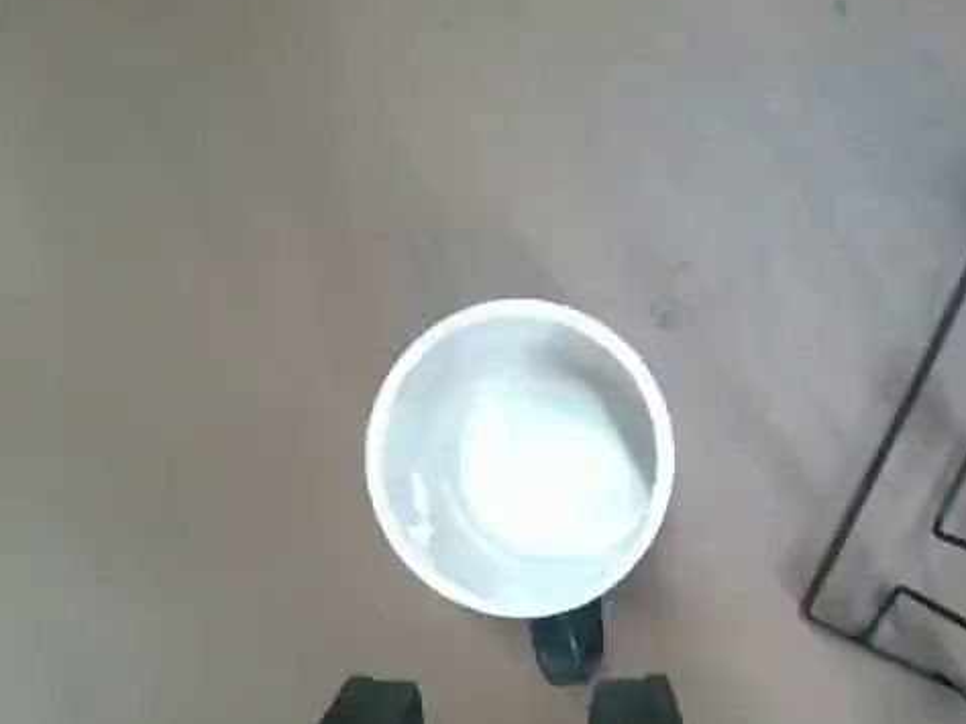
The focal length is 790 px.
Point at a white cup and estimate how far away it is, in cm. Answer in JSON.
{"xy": [518, 457], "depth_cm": 27.0}
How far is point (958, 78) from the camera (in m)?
0.295
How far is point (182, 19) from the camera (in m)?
0.346
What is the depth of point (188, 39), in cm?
34.6
